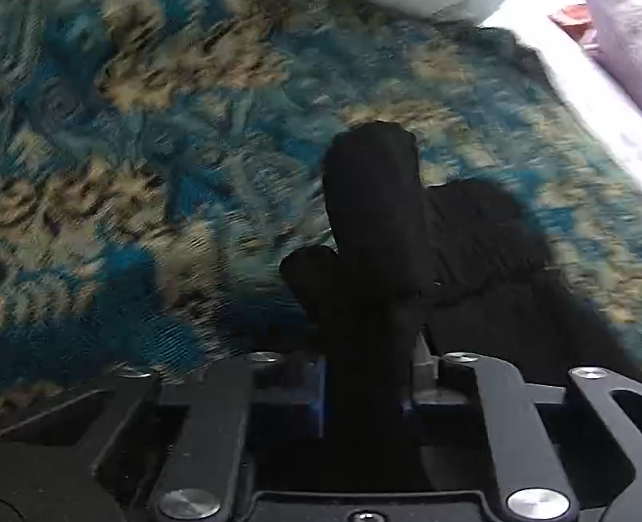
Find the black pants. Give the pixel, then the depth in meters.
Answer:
(378,243), 0.114 meters

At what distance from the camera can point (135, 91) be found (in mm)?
216

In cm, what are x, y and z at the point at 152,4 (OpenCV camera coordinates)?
(-7.2, -10.5, 22.6)

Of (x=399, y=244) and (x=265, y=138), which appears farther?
(x=265, y=138)

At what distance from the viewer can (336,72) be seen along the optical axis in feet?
1.047

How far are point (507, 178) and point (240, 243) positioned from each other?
22.0 centimetres

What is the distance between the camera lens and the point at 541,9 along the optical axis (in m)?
1.059

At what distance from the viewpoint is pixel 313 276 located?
14.5cm

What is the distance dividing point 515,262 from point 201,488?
0.176 metres

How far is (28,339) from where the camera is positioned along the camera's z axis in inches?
4.85

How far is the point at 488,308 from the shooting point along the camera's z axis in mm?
201

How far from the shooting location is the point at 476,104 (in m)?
0.414

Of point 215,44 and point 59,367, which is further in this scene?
point 215,44

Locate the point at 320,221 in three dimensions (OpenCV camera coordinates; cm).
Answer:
(0.0, -1.5, 22.2)

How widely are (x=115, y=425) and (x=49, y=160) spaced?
118 mm

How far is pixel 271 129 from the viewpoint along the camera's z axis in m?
0.249

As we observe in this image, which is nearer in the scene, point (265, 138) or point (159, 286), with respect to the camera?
point (159, 286)
